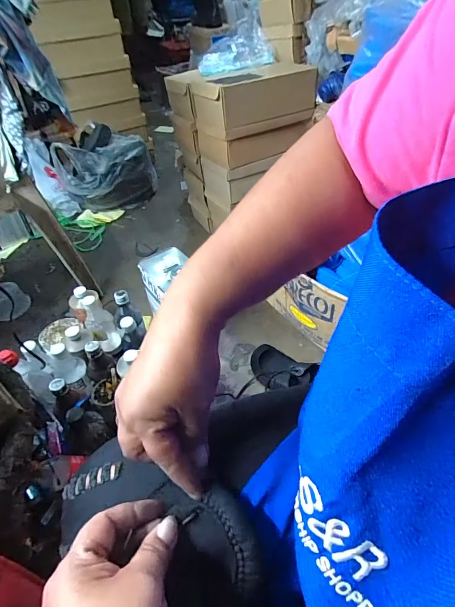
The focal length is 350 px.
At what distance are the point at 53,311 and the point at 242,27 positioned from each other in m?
1.112

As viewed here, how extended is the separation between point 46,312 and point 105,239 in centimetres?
38.6

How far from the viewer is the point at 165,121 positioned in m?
2.445

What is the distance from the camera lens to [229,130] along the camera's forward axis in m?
0.933

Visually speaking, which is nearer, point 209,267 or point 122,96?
point 209,267

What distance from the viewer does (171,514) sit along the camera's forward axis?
253 mm

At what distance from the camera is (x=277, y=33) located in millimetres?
1068

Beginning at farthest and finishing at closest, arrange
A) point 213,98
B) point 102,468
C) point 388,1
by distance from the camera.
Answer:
point 213,98 → point 388,1 → point 102,468

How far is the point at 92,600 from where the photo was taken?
183mm

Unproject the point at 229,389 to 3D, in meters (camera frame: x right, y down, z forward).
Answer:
(0.005, 0.207, 0.845)

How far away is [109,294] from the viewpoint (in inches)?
42.46

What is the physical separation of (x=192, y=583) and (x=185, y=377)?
0.172 metres

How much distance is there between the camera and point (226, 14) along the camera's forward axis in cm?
207.3

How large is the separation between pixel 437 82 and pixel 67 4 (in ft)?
5.600

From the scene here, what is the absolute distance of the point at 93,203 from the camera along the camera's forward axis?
1436 mm

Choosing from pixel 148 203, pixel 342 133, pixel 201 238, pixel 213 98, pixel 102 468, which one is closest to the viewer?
pixel 342 133

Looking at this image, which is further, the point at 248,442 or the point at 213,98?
the point at 213,98

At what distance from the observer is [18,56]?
671 millimetres

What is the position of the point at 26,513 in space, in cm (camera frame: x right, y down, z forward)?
(-34.1, 35.6, 59.7)

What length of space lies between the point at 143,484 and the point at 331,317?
0.617 meters

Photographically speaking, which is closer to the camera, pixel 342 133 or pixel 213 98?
pixel 342 133

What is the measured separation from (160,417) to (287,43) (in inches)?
47.69

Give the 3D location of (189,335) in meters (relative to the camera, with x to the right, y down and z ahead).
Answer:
(-0.025, 0.021, 0.238)
